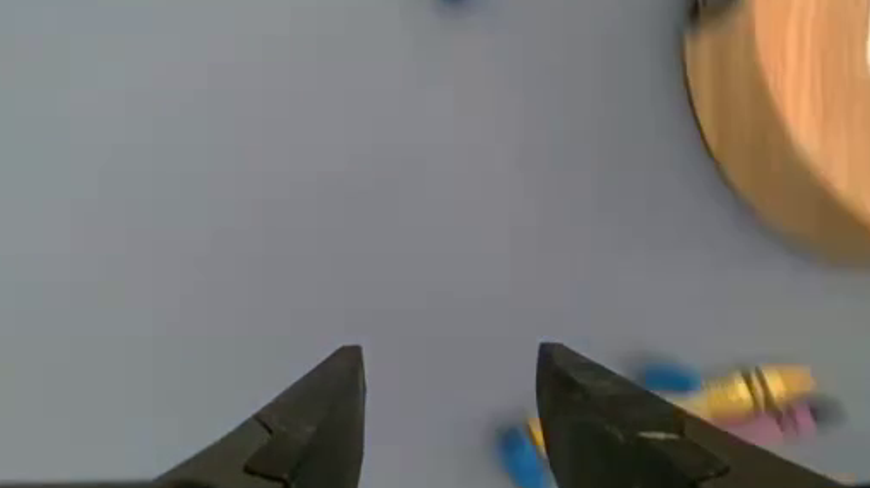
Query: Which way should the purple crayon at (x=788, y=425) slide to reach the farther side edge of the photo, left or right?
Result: Left
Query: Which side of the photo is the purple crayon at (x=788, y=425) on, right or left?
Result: Right
